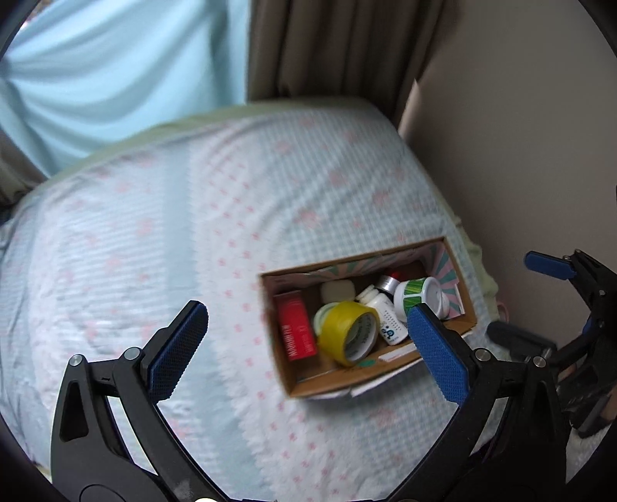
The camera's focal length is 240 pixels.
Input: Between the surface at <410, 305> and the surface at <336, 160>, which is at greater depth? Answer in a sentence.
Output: For the surface at <410, 305> versus the surface at <336, 160>, the deeper object is the surface at <336, 160>.
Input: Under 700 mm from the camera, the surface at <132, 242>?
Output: Yep.
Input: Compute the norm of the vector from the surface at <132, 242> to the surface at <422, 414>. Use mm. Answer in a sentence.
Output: Measured point to point, the surface at <132, 242> and the surface at <422, 414> are 664 mm apart.
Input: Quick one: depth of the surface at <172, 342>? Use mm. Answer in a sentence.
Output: From the lens, the surface at <172, 342> is about 75 mm away.
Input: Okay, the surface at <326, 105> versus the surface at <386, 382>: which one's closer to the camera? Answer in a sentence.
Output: When the surface at <326, 105> and the surface at <386, 382> are compared by distance to the camera, the closer is the surface at <386, 382>.
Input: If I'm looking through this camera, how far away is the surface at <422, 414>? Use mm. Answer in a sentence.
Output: The camera is separated from the surface at <422, 414> by 301 mm.
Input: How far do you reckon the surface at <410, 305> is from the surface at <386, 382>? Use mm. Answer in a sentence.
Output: The distance from the surface at <410, 305> to the surface at <386, 382> is 152 mm.
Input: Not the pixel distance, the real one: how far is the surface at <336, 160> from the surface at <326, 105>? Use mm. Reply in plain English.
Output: Straight-line distance, the surface at <336, 160> to the surface at <326, 105>: 240 mm.
